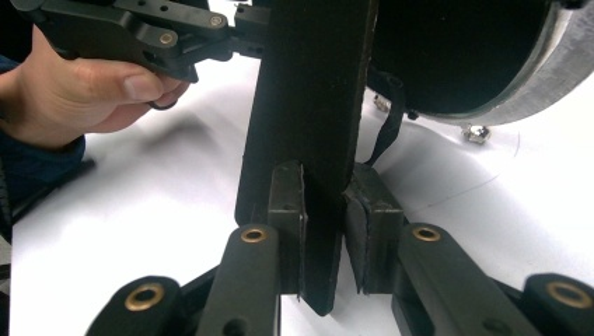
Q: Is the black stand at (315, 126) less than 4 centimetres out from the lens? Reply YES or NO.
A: NO
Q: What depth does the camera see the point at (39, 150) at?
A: 23.4 centimetres
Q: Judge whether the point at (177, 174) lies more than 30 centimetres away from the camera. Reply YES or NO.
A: NO
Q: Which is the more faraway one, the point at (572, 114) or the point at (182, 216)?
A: the point at (182, 216)
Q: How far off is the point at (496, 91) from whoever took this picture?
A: 11.4 centimetres
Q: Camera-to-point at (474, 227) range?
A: 13.5 centimetres
